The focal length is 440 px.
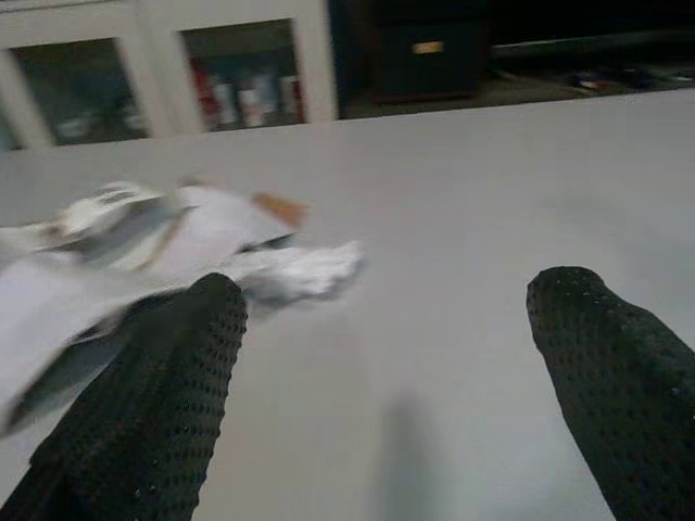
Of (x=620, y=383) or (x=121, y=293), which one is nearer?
(x=620, y=383)

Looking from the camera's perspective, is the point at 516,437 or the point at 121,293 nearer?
the point at 516,437

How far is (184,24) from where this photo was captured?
88.9 cm

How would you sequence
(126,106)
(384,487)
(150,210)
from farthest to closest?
(126,106)
(150,210)
(384,487)

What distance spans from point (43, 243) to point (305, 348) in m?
0.200

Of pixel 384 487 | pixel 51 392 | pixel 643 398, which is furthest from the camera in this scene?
pixel 51 392

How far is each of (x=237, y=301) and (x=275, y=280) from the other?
17.4cm

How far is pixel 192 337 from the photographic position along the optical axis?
7.3cm

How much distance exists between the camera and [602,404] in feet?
0.240

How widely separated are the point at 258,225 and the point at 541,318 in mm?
258

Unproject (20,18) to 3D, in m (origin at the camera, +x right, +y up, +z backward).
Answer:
(-0.652, 0.474, -0.874)

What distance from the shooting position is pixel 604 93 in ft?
3.177

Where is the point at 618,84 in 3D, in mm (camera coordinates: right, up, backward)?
(609, 401, -1009)

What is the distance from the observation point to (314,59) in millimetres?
934

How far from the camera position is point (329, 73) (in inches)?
37.45

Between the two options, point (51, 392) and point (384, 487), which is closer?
point (384, 487)

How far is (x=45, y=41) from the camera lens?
896 mm

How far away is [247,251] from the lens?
0.947 ft

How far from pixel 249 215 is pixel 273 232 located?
0.023 meters

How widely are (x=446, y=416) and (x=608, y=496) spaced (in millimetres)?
128

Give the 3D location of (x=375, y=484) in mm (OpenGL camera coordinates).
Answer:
(9, -88, -173)

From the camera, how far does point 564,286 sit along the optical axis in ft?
0.286
